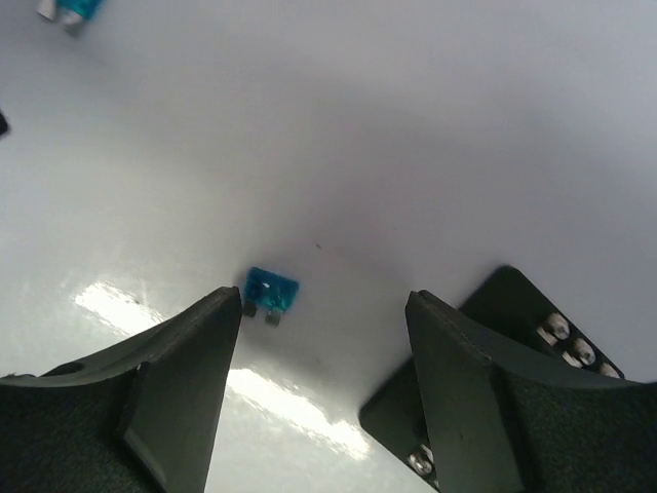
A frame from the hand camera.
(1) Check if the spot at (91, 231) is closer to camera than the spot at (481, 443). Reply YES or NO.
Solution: NO
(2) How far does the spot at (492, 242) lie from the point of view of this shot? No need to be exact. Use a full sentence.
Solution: In camera coordinates, the spot at (492, 242) has a depth of 6 inches.
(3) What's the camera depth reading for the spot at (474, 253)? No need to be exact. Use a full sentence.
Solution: As far as I can tell, the spot at (474, 253) is 6 inches from the camera.
